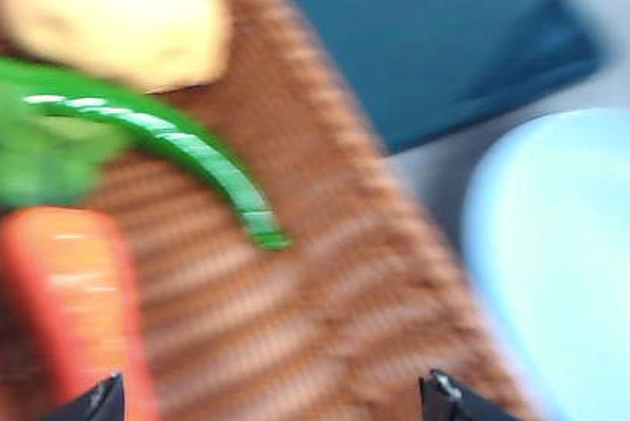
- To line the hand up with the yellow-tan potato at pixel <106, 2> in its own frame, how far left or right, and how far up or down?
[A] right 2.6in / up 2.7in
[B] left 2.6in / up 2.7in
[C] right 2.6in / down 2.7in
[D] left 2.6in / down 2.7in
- B
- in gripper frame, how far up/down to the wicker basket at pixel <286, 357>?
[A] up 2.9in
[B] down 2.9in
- B
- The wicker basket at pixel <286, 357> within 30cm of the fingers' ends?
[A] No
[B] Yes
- B
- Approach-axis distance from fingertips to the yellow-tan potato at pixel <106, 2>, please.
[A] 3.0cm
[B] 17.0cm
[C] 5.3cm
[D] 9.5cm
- B
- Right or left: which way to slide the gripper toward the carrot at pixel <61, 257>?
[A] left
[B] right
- A
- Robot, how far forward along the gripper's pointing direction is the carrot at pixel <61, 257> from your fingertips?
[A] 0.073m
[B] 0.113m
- B
